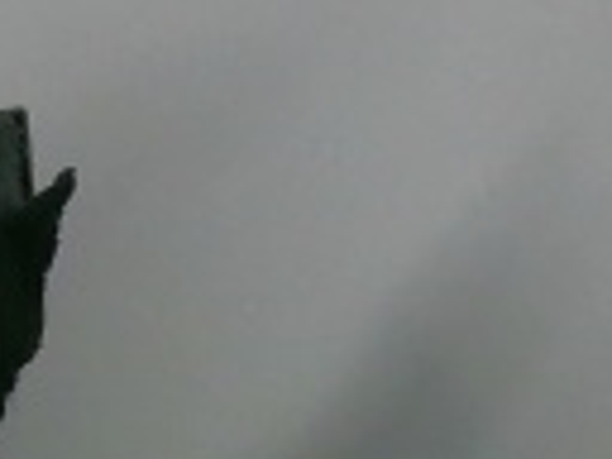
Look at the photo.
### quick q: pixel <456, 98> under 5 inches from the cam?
no

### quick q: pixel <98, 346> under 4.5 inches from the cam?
no

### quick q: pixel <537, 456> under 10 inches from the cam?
yes

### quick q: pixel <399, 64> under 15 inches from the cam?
yes

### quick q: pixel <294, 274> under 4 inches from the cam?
no

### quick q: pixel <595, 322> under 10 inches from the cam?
yes

